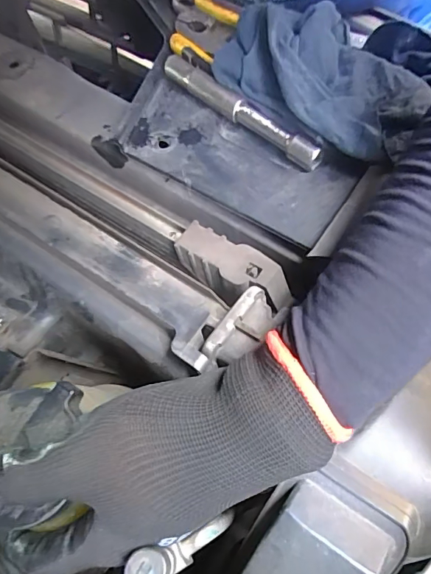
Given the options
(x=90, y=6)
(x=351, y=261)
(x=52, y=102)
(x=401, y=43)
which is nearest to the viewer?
(x=351, y=261)

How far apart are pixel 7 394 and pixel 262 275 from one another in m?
0.142

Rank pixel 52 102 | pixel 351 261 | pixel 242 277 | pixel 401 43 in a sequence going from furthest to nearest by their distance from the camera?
pixel 52 102, pixel 401 43, pixel 242 277, pixel 351 261

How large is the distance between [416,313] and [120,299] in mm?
160

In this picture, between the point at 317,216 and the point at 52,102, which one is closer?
the point at 317,216

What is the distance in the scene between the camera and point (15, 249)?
11.15 inches

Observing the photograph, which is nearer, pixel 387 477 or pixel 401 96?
pixel 387 477

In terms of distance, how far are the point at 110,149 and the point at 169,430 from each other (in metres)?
0.229

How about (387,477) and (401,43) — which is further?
(401,43)

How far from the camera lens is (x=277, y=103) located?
1.008 feet

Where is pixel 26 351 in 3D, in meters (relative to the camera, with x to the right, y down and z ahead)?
(-0.109, 0.040, 0.274)

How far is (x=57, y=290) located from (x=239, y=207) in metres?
0.117

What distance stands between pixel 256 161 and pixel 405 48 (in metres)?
0.135

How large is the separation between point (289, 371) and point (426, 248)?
68mm

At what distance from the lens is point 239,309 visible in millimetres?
230

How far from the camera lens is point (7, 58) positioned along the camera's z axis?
39.3cm

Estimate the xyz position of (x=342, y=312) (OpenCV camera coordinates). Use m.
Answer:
(0.048, 0.010, 0.166)

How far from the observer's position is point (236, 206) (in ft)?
0.934

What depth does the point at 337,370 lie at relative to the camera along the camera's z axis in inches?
6.21

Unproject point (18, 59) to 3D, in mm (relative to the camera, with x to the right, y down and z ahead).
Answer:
(-145, -167, 390)

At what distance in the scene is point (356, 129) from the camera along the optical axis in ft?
0.919

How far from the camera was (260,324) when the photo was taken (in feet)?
0.752

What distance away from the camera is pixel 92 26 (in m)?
0.682
